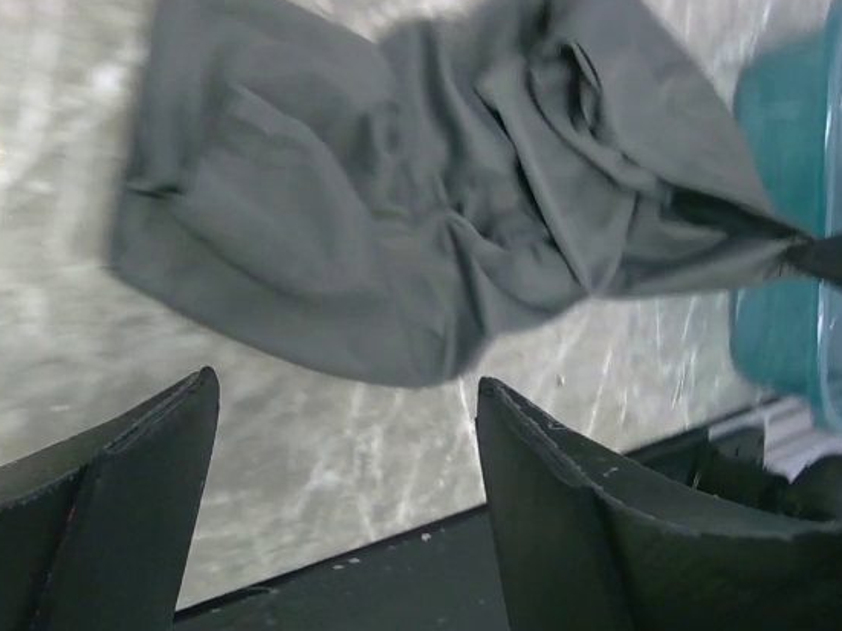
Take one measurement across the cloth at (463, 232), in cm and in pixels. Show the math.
True span ≈ 22.3 cm
Edges: (458, 373), (472, 14)
Span in pixels = √((472 - 458)² + (373 - 14)²) = 359 px
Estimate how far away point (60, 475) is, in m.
0.083
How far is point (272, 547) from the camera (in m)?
0.333
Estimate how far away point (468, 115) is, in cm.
34.4
